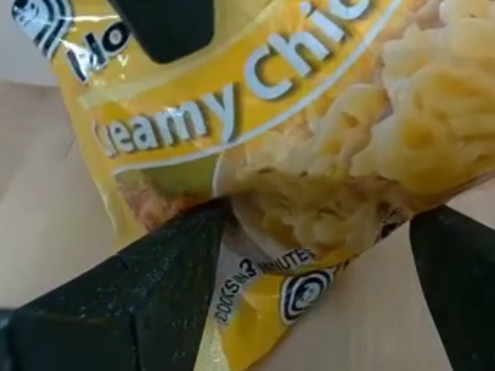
Input: Compared with the Maruchan logo @ (x=304, y=287), which side is the yellow noodle packet @ (x=471, y=15) on in the image, left or right?
Output: right
Input: Down or up in the image: which way moves the gripper away from the yellow noodle packet @ (x=471, y=15)?
Output: down
